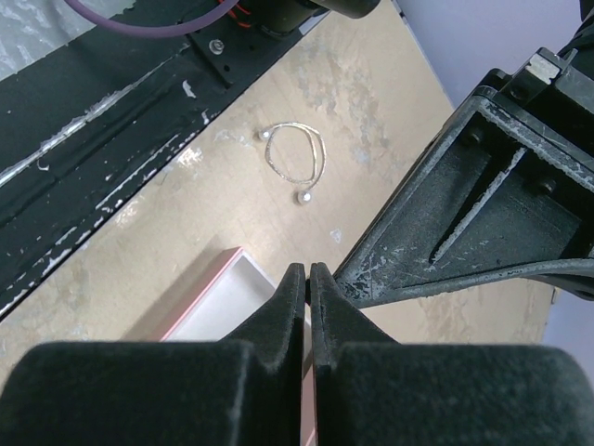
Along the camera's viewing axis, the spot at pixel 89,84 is 12in out.
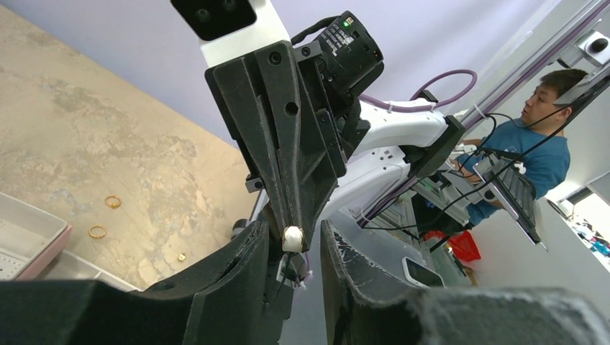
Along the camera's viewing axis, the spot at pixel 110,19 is 26in out.
